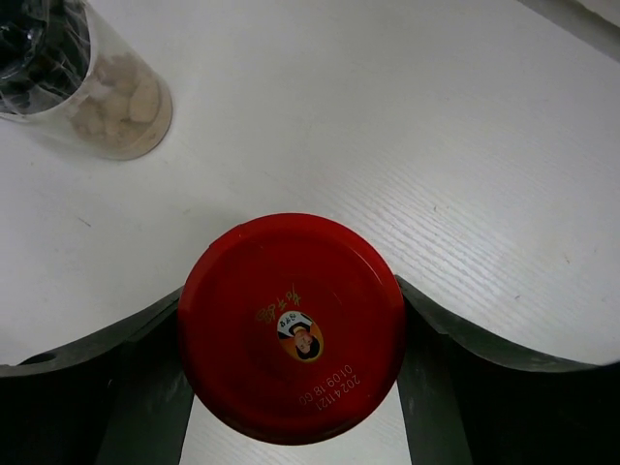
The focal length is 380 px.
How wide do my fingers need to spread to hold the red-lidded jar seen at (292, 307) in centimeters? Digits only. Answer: 6.3
